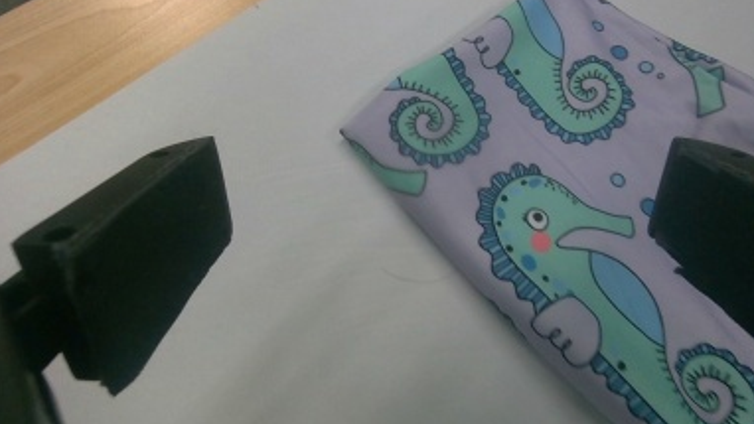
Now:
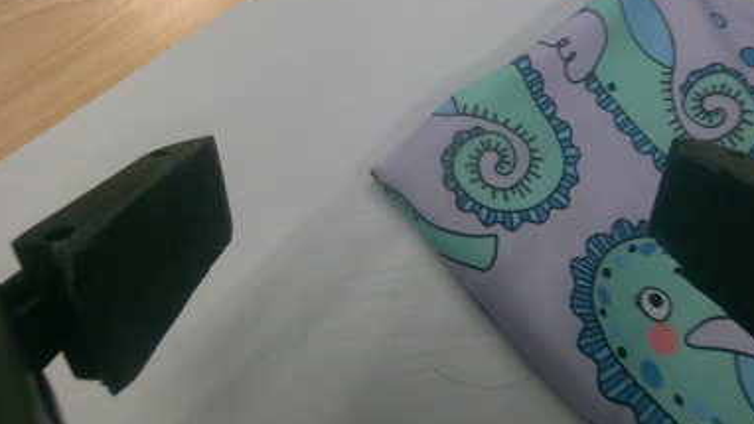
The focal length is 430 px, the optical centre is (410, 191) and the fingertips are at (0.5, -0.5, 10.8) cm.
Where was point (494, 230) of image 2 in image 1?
[424, 168]
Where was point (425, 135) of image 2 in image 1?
[378, 103]
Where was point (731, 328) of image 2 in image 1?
[589, 235]
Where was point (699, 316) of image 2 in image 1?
[567, 227]
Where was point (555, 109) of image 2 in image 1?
[473, 86]
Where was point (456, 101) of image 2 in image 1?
[401, 80]
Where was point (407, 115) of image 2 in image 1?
[369, 93]
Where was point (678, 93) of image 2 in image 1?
[565, 77]
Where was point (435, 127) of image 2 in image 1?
[385, 98]
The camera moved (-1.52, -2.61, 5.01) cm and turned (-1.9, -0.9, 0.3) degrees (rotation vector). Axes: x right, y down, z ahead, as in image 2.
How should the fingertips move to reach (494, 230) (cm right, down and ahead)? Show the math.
In image 1: (424, 168)
Lens distortion: small
Without the rotation = (424, 168) rotated by (1.9, 0.9, -0.3) degrees = (431, 154)
Disparity in y = 154 − 230 = -76 px
Pixels from centre = 154 − 191 = -37 px
Depth = (focal length × move down − pixels from centre × move ahead) ÷ disparity = (430 × (-2.61) − (-37) × 5.01) ÷ (-76) = (-1122.3 − (-185.37)) ÷ (-76) = -936.93 ÷ (-76) = 12.3 cm
Right of the camera = (x − centre x) × depth ÷ focal length = (494 − 410) × 12.3 ÷ 430 = 2.4 cm
Down from the camera = (y − centre y) × depth ÷ focal length = (230 − 191) × 12.3 ÷ 430 = 1.1 cm
Offset = (right, down, depth) − fingertips = (2.4, 1.1, 12.3) − (0.5, -0.5, 10.8) = (1.9, 1.6, 1.5) cm
Between the fingers? no
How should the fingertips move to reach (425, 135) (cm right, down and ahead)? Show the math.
In image 1: (378, 103)
Lens distortion: small
Without the rotation = (378, 103) rotated by (1.9, 0.9, -0.3) degrees = (384, 88)
Disparity in y = 88 − 135 = -47 px
Pixels from centre = 88 − 191 = -103 px
Depth = (focal length × move down − pixels from centre × move ahead) ÷ disparity = (430 × (-2.61) − (-103) × 5.01) ÷ (-47) = (-1122.3 − (-516.03)) ÷ (-47) = -606.27 ÷ (-47) = 12.9 cm
Right of the camera = (x − centre x) × depth ÷ focal length = (425 − 410) × 12.9 ÷ 430 = 0.5 cm
Down from the camera = (y − centre y) × depth ÷ focal length = (135 − 191) × 12.9 ÷ 430 = -1.7 cm
Offset = (right, down, depth) − fingertips = (0.5, -1.7, 12.9) − (0.5, -0.5, 10.8) = (0.0, -1.2, 2.1) cm
Between the fingers? no
